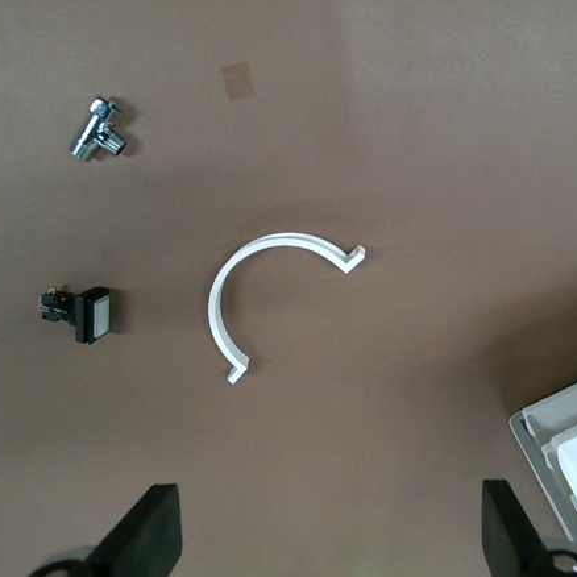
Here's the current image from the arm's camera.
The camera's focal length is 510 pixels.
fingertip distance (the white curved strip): 35.6 cm
